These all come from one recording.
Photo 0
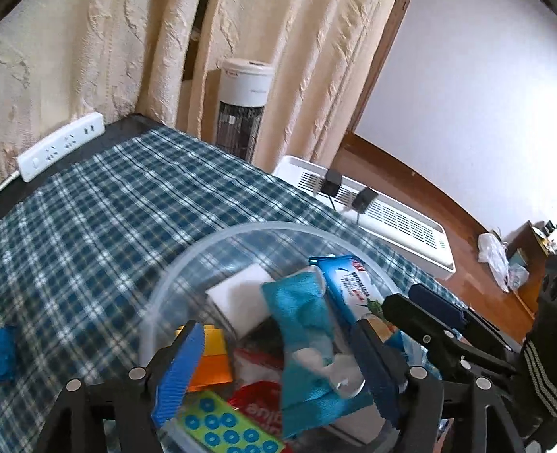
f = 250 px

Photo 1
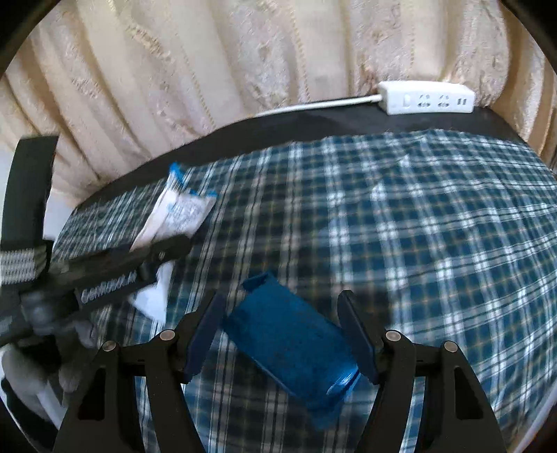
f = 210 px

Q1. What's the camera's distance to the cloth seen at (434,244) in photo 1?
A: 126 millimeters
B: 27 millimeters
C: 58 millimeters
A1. A: 126 millimeters

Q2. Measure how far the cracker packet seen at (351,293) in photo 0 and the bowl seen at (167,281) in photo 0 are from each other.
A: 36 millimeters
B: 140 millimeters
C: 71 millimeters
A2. B: 140 millimeters

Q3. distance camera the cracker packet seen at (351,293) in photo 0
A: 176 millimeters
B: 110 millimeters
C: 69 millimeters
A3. A: 176 millimeters

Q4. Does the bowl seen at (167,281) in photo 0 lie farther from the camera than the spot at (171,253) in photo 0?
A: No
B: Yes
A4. A: No

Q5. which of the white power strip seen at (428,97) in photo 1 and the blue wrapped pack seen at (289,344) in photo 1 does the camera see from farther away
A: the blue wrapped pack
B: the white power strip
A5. B: the white power strip

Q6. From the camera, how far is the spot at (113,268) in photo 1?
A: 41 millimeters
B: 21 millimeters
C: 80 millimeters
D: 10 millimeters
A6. C: 80 millimeters

